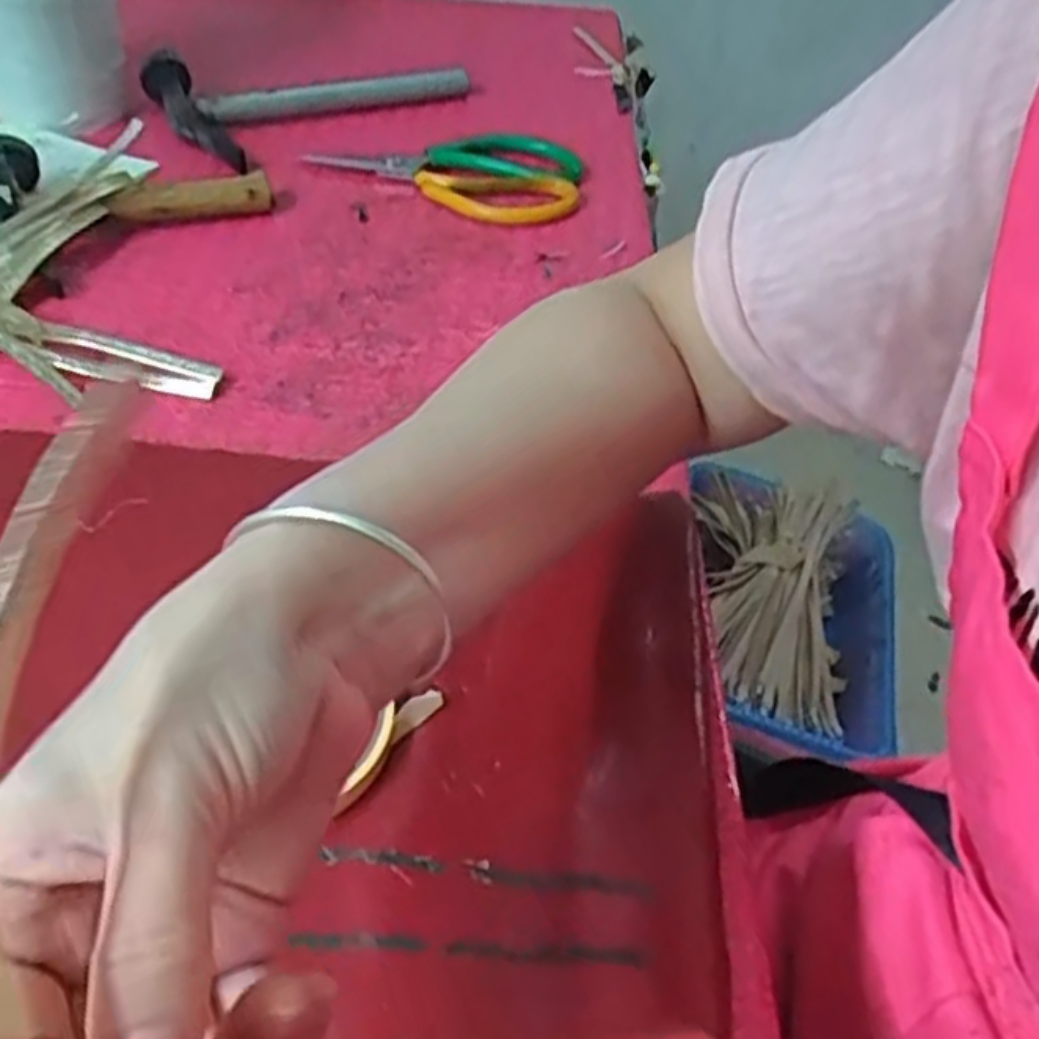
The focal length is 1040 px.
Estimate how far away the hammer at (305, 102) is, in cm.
70.2
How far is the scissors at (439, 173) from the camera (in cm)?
65.7
